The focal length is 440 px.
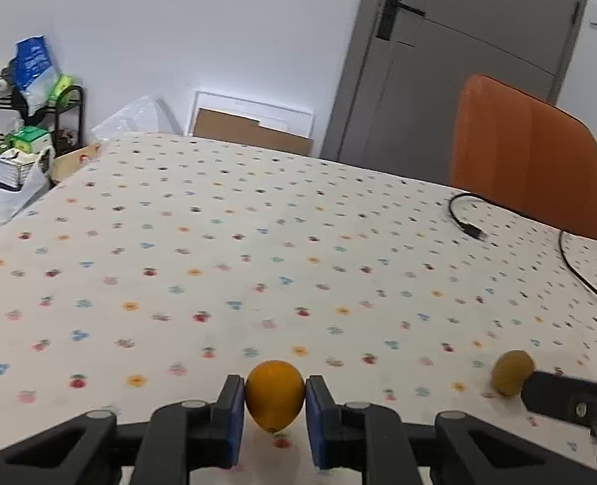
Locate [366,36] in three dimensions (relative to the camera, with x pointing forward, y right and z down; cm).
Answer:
(147.4, 25.4, -76.7)

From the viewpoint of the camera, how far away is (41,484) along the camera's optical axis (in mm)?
55

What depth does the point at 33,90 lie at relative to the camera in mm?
1356

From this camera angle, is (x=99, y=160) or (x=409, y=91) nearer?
(x=99, y=160)

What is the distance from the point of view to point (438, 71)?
4.992 feet

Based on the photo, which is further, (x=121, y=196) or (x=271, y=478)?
(x=121, y=196)

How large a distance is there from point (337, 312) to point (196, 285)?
3.21 inches

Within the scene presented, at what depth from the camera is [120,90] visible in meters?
1.58

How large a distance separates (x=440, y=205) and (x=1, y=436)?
436mm

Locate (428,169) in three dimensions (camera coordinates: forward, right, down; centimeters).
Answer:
(170.6, 52.9, -30.3)

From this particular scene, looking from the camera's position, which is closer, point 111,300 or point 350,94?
point 111,300

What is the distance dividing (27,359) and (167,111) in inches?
63.71

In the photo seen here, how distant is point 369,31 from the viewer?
1464 millimetres

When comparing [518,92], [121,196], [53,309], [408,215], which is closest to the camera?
[53,309]

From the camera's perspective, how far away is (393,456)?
2.97 inches

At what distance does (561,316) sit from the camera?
309 mm

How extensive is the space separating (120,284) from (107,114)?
166.0cm

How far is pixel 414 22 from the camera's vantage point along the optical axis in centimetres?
143.7

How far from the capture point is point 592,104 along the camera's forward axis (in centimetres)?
128.9

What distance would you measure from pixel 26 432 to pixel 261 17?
1.61 meters

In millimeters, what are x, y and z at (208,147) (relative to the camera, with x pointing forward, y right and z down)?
(439, -93, -99)

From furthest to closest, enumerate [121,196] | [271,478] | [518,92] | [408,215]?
[518,92]
[408,215]
[121,196]
[271,478]

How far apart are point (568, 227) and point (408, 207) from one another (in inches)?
18.67
